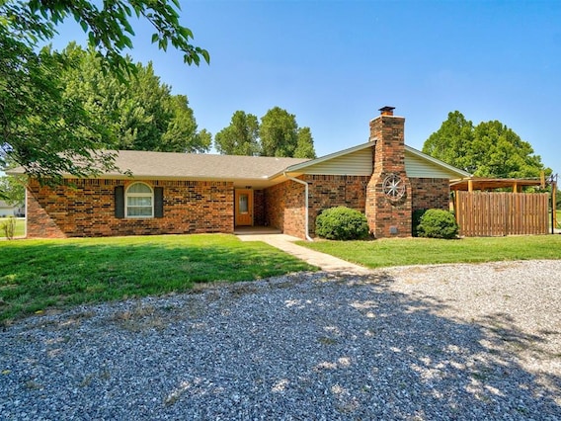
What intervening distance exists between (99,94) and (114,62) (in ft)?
75.3

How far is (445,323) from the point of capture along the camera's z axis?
3.64 metres

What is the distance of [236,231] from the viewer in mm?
14924

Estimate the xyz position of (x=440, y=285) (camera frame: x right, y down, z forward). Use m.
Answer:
(2.64, 1.23, 5.30)

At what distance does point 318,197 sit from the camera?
12132mm

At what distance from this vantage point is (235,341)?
3.13m

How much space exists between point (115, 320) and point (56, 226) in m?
11.2

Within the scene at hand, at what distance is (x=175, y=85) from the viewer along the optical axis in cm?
3017

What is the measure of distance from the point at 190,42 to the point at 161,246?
766 centimetres

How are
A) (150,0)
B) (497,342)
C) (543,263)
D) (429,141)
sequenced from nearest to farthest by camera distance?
1. (150,0)
2. (497,342)
3. (543,263)
4. (429,141)

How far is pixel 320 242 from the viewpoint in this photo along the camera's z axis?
10867 mm

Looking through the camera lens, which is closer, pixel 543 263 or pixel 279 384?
pixel 279 384

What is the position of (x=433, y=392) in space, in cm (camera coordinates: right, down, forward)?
(107, 128, 227)

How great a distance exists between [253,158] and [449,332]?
1559 cm

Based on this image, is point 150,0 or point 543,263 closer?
point 150,0

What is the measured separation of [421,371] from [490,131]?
36768 millimetres

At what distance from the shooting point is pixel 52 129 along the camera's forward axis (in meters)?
5.04

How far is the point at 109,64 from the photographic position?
10.1 ft

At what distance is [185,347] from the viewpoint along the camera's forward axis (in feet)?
9.81

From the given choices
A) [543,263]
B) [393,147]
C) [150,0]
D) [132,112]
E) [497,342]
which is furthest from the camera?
[132,112]

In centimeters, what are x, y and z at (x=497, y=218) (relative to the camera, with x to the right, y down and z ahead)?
(884, 34, 1312)

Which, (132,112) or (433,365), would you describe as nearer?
(433,365)

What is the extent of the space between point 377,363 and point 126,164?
13.8 m
